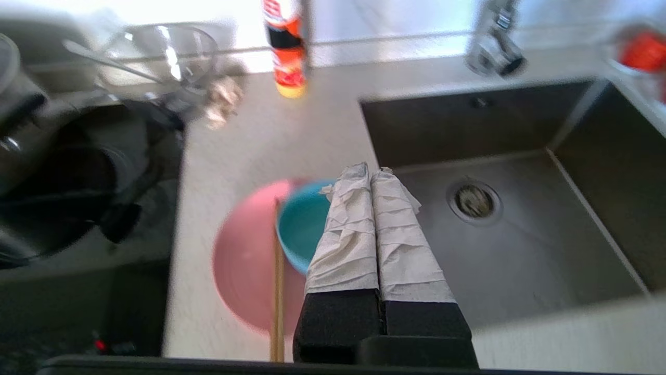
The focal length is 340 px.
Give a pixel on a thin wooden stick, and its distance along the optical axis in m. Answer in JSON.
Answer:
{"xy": [278, 291], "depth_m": 0.400}

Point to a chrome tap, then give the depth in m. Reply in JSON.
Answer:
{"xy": [494, 47], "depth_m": 0.578}

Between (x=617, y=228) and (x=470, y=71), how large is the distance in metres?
0.42

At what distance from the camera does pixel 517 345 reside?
0.38 m

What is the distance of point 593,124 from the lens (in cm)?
67.5

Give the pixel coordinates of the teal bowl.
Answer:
(302, 226)

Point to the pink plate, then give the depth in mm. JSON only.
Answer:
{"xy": [244, 260], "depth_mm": 421}

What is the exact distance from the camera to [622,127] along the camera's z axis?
2.055 feet

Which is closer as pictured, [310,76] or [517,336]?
[517,336]

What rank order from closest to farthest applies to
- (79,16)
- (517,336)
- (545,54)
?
(517,336) < (79,16) < (545,54)

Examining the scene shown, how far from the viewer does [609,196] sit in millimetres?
662

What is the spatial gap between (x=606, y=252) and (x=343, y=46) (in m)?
0.63

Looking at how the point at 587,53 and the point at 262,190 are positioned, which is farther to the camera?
the point at 587,53

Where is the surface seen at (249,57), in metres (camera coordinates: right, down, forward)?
(-0.148, -0.241, 0.598)

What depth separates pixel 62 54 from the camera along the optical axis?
0.54 metres

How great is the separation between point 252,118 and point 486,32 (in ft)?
1.42

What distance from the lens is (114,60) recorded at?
543 millimetres

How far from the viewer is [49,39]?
51.7cm

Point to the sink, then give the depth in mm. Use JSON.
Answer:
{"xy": [598, 208], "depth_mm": 684}

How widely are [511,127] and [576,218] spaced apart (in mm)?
223

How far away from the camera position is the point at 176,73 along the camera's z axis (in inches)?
22.67

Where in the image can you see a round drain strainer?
(473, 200)

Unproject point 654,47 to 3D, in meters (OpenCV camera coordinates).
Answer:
(0.580, -0.262, 0.602)
